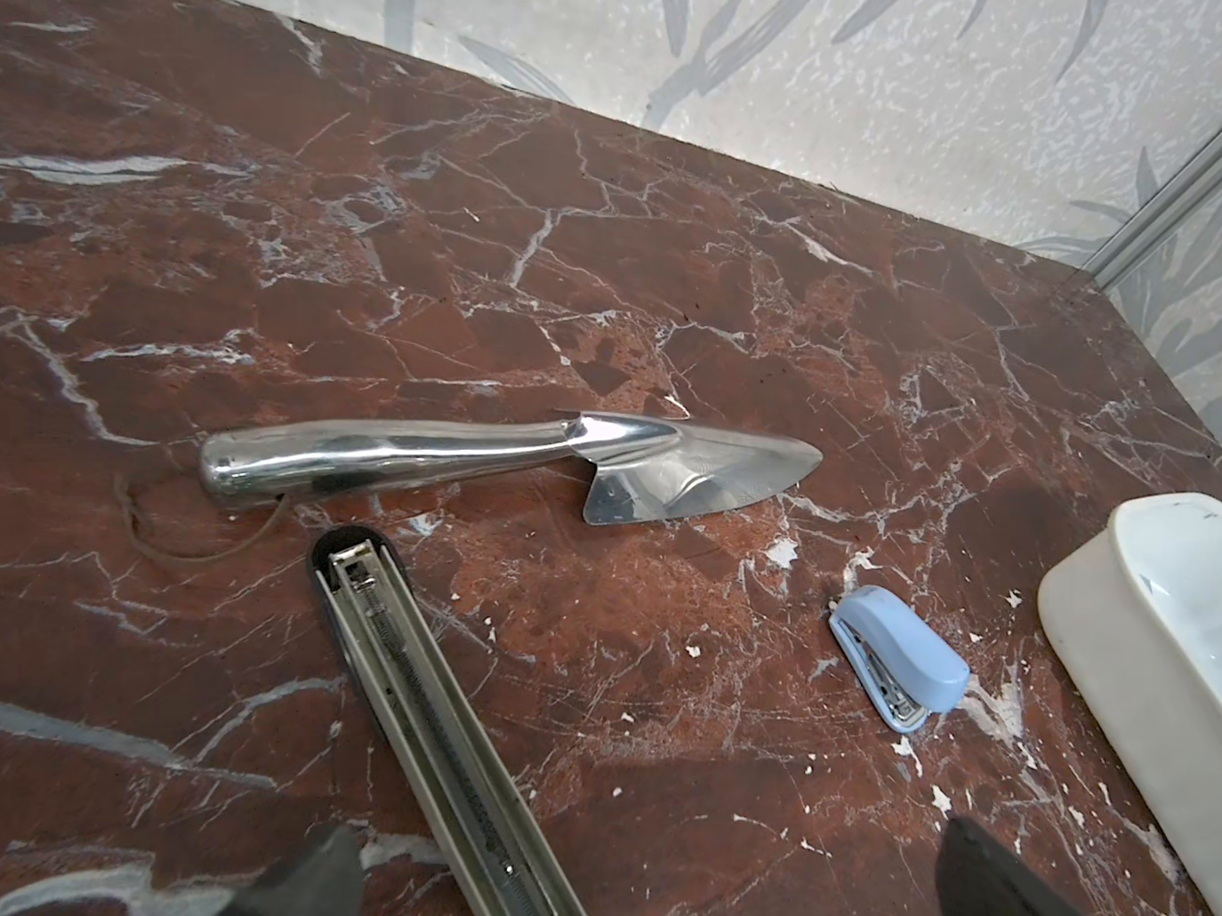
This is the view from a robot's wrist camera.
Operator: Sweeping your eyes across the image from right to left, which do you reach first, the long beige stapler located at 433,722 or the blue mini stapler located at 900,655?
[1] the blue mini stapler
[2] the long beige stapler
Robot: [1] the blue mini stapler
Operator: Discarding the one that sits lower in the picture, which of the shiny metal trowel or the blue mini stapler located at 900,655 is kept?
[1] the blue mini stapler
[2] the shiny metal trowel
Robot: [2] the shiny metal trowel
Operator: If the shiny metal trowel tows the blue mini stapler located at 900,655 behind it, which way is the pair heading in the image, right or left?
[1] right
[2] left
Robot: [2] left
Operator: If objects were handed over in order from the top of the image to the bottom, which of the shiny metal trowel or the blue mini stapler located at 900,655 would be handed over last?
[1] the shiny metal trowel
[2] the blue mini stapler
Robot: [2] the blue mini stapler
